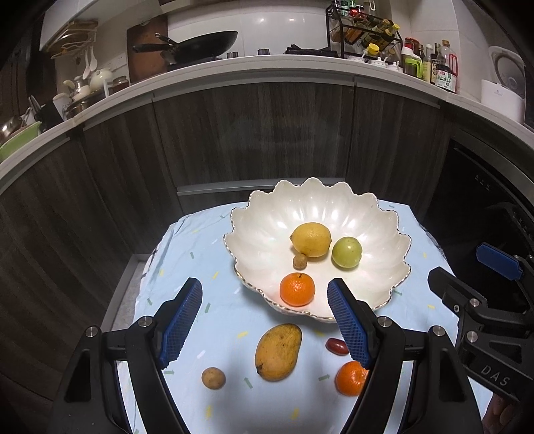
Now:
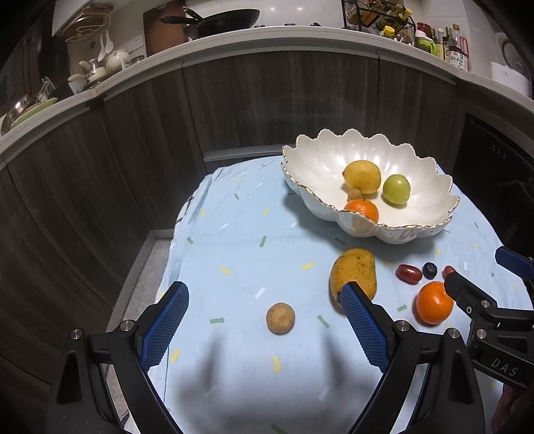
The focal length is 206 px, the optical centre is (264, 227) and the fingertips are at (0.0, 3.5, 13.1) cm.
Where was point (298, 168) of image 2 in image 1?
[247, 231]
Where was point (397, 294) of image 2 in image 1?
[322, 366]
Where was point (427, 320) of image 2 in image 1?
[344, 393]
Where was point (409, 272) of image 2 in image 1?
[337, 346]
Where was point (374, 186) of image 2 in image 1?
[322, 251]
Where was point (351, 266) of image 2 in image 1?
[271, 346]
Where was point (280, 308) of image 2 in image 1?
[209, 373]
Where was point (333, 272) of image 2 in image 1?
[258, 347]
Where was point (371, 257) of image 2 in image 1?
[297, 334]
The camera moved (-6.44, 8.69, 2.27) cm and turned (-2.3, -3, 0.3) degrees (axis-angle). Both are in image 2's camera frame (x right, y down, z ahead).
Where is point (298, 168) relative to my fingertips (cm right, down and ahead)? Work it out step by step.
In image 1: (247, 231)
Lens distortion: small
Corrected for the turn = (247, 231) rotated by (2.3, 3, -0.3) degrees = (258, 223)
Parallax in y = 223 − 168 = 55 px
Pixels from centre = 223 − 227 = -4 px
Depth = (focal length × move down − pixels from centre × move ahead) / parallax = (206 × 8.69 − (-4) × 2.27) / 55 = (1790.14 − (-9.08)) / 55 = 1799.22 / 55 = 32.7 cm
Right of the camera ≈ 5.6 cm
Down from the camera ≈ -9.6 cm
Offset = (right, down, depth) − fingertips = (5.6, -9.6, 32.7) − (0.0, 3.5, 13.1) = (5.6, -13.1, 19.6) cm
Between the fingers? no
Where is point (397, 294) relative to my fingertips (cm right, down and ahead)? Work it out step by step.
In image 1: (322, 366)
Lens distortion: too large to triangulate
Estimated depth ≈ 18.3 cm
Right of the camera ≈ 14.7 cm
Down from the camera ≈ 7.5 cm
Offset = (right, down, depth) − fingertips = (14.7, 7.5, 18.3) − (0.0, 3.5, 13.1) = (14.7, 4.0, 5.2) cm
Between the fingers? no
